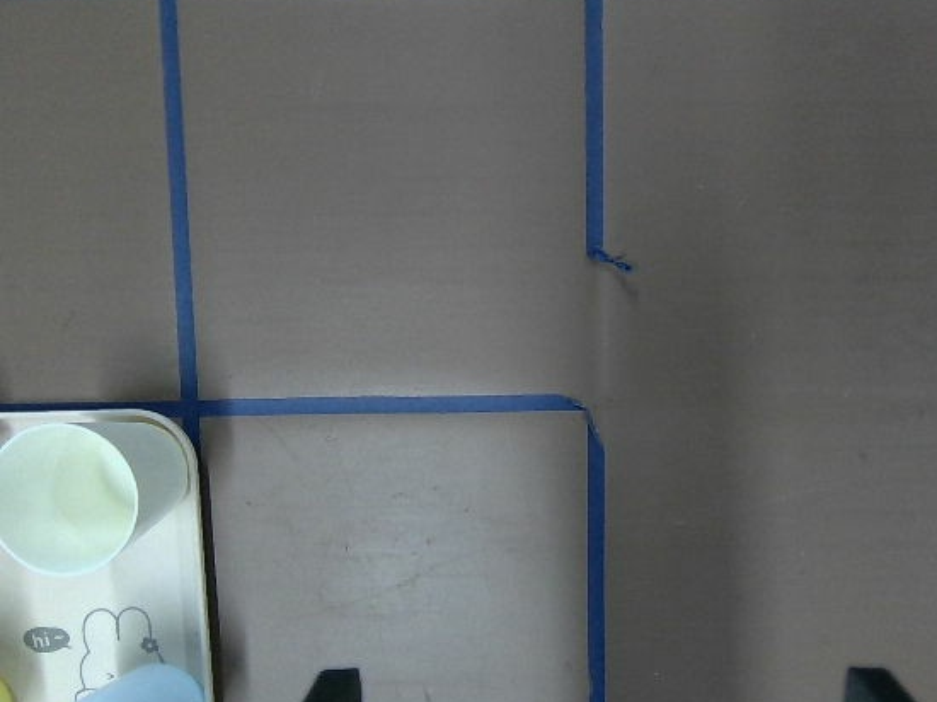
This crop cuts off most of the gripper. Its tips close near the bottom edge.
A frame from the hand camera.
Operator: Would you need to slide right to line up with the tray seen at (x=80, y=631)?
Robot: No
Operator: Question for the scene: gripper goes 20 cm ahead in its facing direction — is the tray seen at (x=80, y=631) still beyond it?
Robot: Yes
